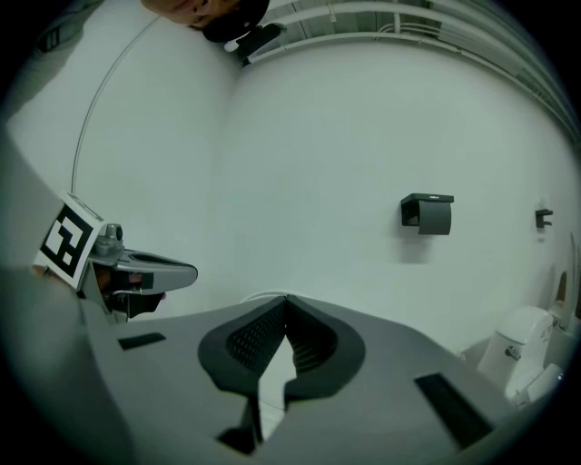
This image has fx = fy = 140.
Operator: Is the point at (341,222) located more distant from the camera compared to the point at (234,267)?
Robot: no
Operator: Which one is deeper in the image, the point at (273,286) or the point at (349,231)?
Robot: As for the point at (349,231) and the point at (273,286), the farther away is the point at (273,286).
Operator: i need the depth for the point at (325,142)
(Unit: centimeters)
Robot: The distance from the camera to the point at (325,142) is 56.3 centimetres.
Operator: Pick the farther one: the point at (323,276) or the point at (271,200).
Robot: Of the two, the point at (323,276) and the point at (271,200), the farther is the point at (271,200).
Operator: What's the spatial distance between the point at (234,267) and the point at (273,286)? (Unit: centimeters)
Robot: The segment joining the point at (234,267) and the point at (273,286) has a length of 25.5 centimetres.
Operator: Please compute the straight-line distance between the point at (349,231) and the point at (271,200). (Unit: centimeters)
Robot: A straight line from the point at (349,231) to the point at (271,200) would be 37.8 centimetres long.
